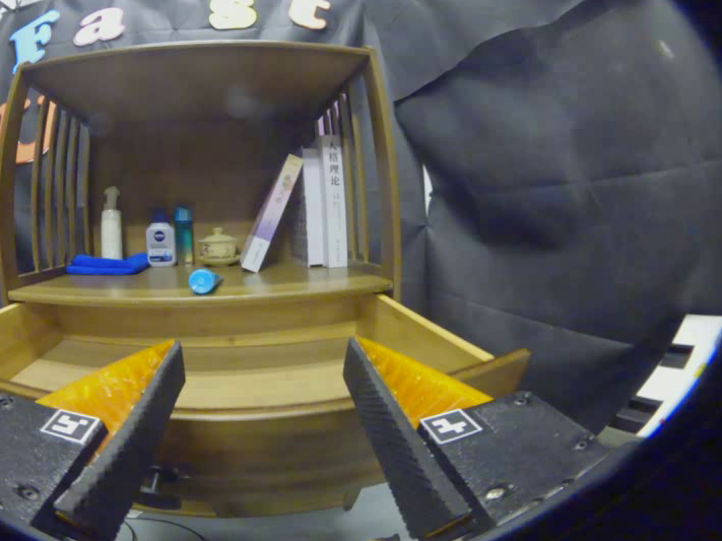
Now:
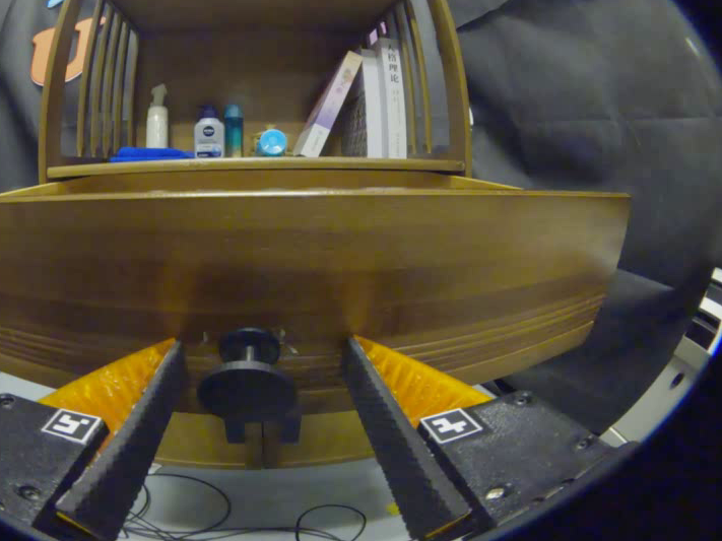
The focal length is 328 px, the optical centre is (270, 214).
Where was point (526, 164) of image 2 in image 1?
[482, 234]
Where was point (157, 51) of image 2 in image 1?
[109, 143]
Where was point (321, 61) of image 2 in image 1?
[268, 154]
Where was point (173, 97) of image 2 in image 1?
[125, 198]
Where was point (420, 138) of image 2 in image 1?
[359, 245]
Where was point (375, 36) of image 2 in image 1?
[322, 125]
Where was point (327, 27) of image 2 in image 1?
[274, 116]
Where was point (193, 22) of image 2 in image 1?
[140, 117]
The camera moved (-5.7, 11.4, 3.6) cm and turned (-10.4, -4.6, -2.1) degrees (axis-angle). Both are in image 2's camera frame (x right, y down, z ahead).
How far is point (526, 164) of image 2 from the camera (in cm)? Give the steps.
Match in image 1: (482, 234)
Lens distortion: too large to triangulate
Estimated depth ~ 69.6 cm
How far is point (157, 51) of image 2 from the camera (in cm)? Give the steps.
Match in image 1: (109, 143)
Lens distortion: too large to triangulate
Estimated depth ~ 65.2 cm
